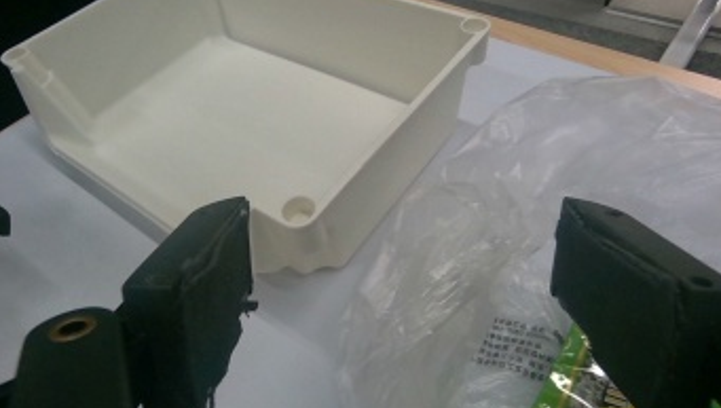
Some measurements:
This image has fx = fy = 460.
How far is point <104, 127> from me, looking through this camera?
=> It's 38.7 centimeters away.
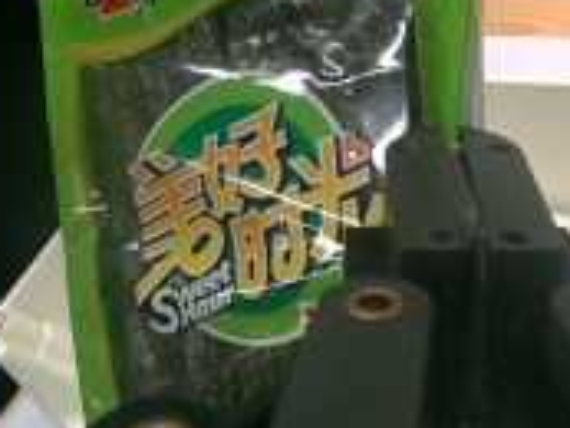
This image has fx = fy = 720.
How far is point <202, 166> from me, looking through this camera?
=> It's 14.6 centimeters away.
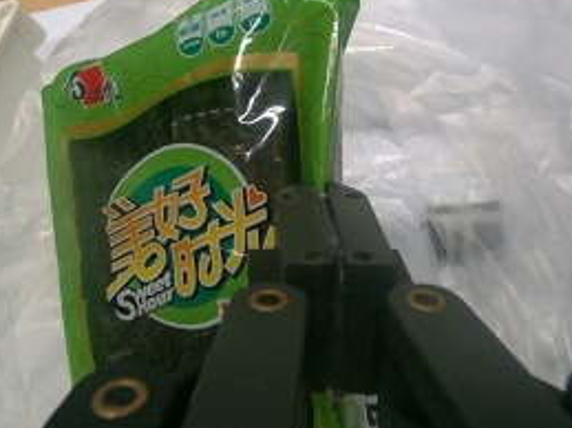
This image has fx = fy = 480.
How far is point <109, 351> from me, looking through this camera?
=> It's 14.7 centimeters away.
